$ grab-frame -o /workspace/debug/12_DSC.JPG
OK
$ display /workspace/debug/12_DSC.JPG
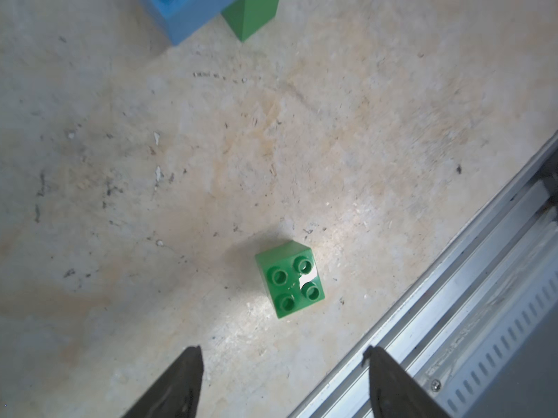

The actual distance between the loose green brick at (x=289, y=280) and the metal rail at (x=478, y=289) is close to 20.1 centimeters.
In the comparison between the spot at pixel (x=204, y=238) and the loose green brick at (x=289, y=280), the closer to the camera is the loose green brick at (x=289, y=280).
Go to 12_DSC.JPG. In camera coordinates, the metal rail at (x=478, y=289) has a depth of 21.7 centimeters.
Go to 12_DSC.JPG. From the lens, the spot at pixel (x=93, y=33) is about 14.2 centimeters away.
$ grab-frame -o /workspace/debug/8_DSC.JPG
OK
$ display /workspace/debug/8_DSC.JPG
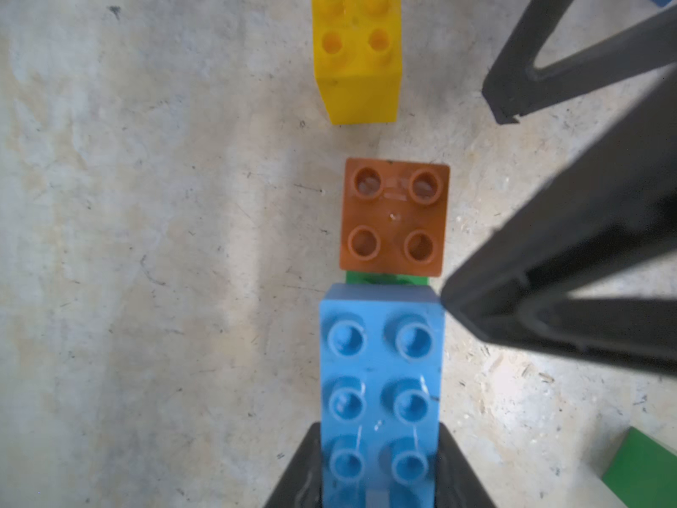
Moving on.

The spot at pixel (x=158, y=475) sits 15.3 centimeters from the camera.
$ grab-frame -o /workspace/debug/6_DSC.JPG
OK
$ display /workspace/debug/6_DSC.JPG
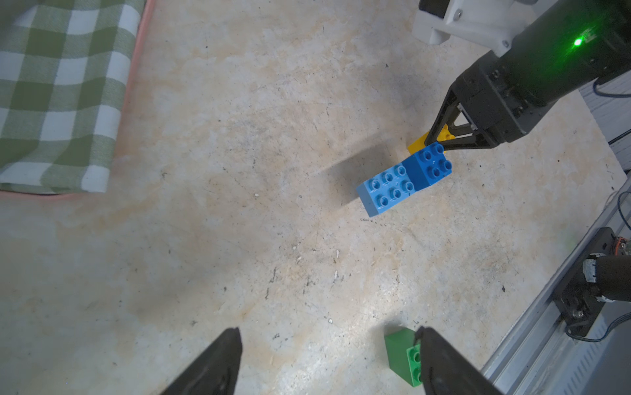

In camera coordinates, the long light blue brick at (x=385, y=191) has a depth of 20.3 centimeters.
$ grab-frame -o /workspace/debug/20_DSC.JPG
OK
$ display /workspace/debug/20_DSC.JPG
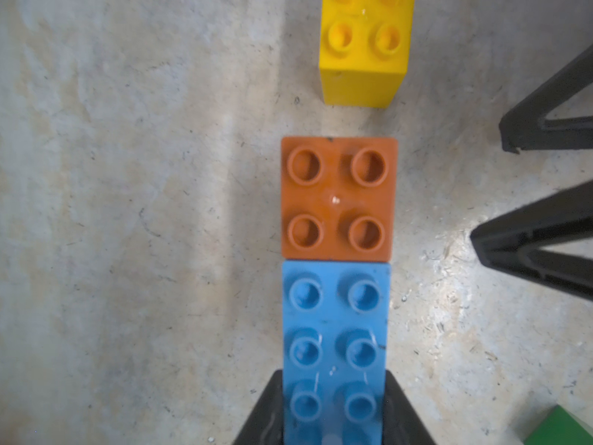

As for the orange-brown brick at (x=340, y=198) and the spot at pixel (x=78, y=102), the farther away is the spot at pixel (x=78, y=102).
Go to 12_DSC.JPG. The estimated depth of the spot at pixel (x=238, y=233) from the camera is 16.3 centimeters.
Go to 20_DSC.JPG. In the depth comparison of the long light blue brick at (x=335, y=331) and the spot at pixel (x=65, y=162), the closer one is the long light blue brick at (x=335, y=331).
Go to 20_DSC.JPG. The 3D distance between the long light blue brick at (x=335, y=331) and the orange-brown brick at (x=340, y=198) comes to 3.3 centimeters.
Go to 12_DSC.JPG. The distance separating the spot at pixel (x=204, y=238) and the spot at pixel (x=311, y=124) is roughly 10.9 centimeters.
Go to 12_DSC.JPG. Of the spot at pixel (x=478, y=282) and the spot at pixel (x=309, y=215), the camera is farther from the spot at pixel (x=478, y=282).
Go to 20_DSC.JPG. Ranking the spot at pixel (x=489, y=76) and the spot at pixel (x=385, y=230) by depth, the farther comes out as the spot at pixel (x=489, y=76).
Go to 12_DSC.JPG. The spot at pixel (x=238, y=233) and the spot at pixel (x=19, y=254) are 12.7 centimeters apart.
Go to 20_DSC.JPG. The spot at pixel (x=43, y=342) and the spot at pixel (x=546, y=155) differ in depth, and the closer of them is the spot at pixel (x=546, y=155).
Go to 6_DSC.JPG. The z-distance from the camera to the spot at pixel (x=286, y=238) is 22.4 centimeters.
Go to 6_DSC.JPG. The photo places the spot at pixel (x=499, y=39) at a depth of 16.8 centimeters.
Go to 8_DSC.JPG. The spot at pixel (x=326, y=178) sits 13.8 centimeters from the camera.
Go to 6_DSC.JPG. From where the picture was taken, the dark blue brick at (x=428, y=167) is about 20.2 centimeters away.
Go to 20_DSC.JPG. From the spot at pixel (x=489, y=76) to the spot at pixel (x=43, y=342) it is 27.9 centimeters.
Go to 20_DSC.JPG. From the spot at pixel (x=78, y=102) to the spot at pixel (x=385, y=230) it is 16.4 centimeters.
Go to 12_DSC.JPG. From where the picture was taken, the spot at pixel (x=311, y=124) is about 17.5 centimeters away.
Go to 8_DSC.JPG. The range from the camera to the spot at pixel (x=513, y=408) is 13.1 centimeters.
